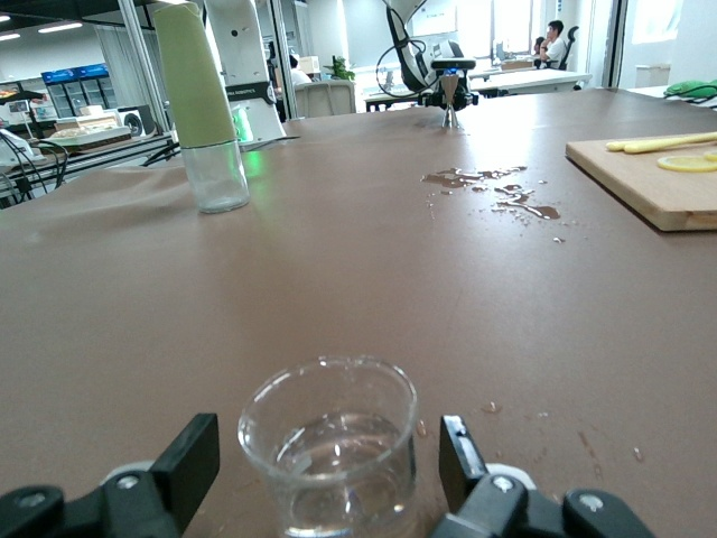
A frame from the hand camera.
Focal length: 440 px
Is the distance from the camera to the spot at (103, 279) smaller than the distance from the camera to the spot at (389, 479)?
no

I'm wondering how far the spot at (276, 436) is from the spot at (409, 393). Roughly is fine. Spell it out.
sixty-three millimetres

Let me know the depth of the spot at (406, 437). Roughly is fine. Spell it out.
one hundred seventy-one millimetres

How far off is the spot at (92, 348) from the spot at (389, 479)? Roughly is fine. Spell it out.
two hundred twenty-seven millimetres

